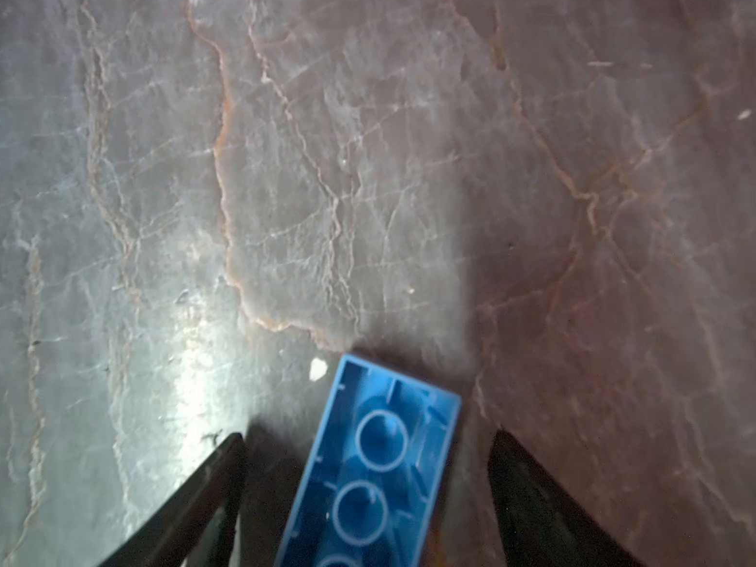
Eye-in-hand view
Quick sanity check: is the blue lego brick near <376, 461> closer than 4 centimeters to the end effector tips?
yes

